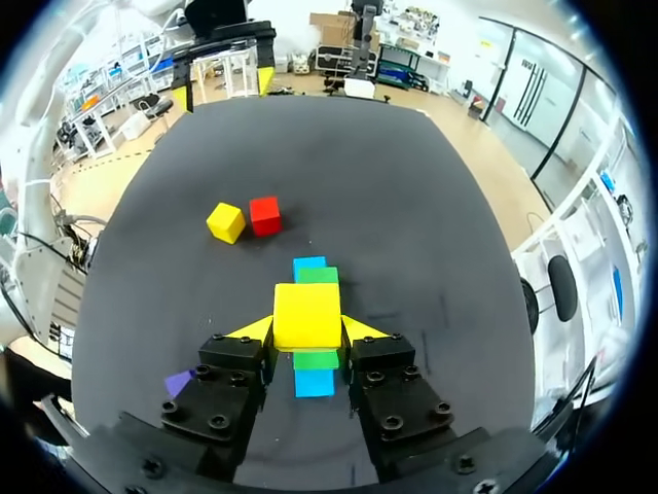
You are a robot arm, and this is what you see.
Does the left side of the frame lie nearer to the yellow cube at (224,221) than the right side does? Answer in JSON. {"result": "yes"}
Counting pixel columns from the left edge, does the yellow cube at (224,221) come after the middle column? Answer in JSON. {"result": "no"}
